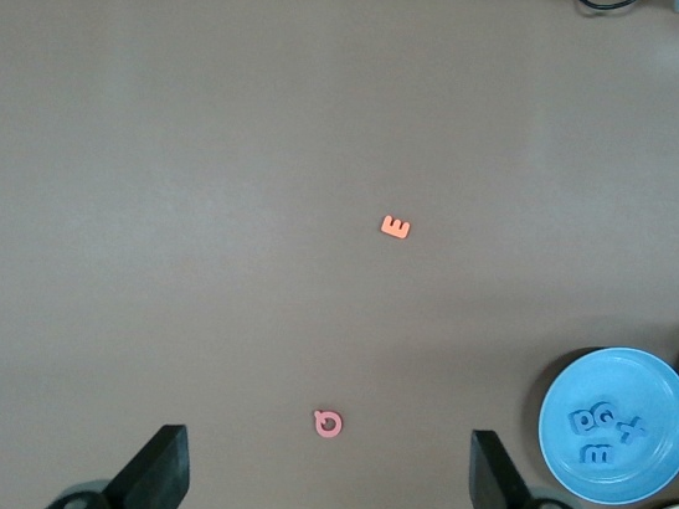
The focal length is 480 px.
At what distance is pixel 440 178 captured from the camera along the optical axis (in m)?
0.600

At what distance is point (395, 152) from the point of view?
23.63 inches

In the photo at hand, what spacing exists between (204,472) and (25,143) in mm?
462

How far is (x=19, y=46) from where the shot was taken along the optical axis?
604 mm

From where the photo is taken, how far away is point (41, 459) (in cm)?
60.3

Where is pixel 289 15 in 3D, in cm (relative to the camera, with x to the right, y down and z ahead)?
(-6.1, -29.3, 60.2)

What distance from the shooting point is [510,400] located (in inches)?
23.57

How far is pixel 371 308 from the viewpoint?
23.64 inches

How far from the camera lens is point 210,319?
0.602 m

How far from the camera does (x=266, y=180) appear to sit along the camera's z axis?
23.67 inches

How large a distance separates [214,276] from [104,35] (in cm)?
32.2

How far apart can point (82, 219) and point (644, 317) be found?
72.0 cm

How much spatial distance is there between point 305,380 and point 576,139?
45.7 cm

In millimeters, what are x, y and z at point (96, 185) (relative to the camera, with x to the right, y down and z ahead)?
(-298, -84, 603)

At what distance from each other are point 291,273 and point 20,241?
13.14 inches

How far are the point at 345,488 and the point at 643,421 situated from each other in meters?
0.391

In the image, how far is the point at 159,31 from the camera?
603mm

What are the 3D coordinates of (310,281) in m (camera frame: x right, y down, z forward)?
(-0.035, 0.034, 0.601)
